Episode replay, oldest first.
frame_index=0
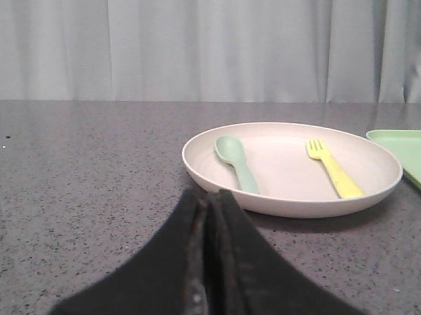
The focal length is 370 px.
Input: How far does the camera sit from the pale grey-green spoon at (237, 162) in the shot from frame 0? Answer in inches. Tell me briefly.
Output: Roughly 16.2 inches from the viewpoint.
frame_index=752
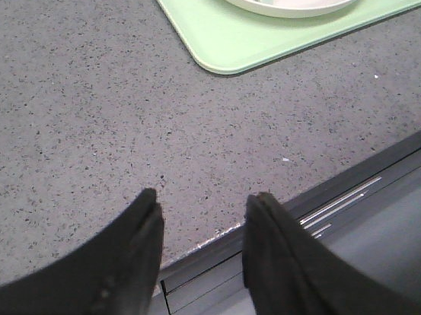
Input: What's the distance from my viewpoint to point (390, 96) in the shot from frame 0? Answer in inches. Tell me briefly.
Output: 29.9 inches from the camera.
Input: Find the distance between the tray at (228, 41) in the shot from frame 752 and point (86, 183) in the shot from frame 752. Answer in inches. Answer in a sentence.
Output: My estimate is 7.6 inches.
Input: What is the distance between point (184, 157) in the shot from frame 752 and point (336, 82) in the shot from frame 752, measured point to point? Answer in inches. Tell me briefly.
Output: About 6.6 inches.
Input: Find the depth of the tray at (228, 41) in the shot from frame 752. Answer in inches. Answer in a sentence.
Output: I'd say 14.5 inches.
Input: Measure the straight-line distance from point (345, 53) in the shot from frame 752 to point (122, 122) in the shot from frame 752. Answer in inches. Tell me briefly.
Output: Roughly 9.2 inches.
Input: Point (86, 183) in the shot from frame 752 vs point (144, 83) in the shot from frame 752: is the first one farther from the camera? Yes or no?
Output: No.
